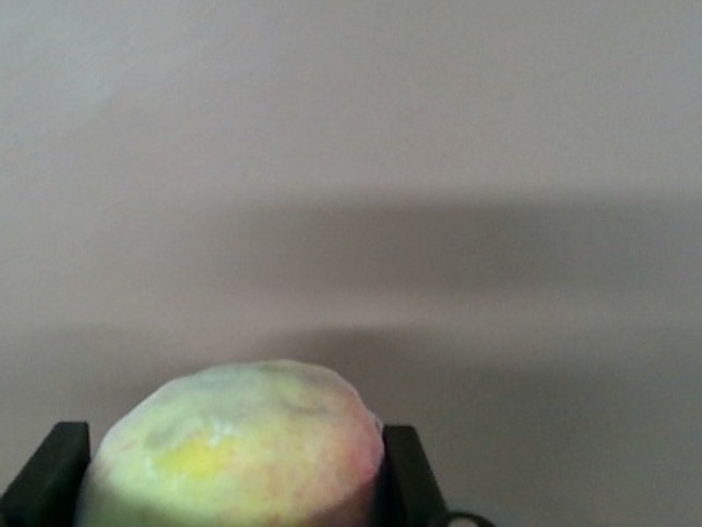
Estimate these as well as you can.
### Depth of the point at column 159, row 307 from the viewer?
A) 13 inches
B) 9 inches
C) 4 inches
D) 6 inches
B

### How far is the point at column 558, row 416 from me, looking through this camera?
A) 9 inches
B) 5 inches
A

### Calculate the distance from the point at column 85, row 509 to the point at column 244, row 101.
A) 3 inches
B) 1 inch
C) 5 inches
C

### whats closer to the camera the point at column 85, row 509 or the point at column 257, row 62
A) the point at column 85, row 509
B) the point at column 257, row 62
A

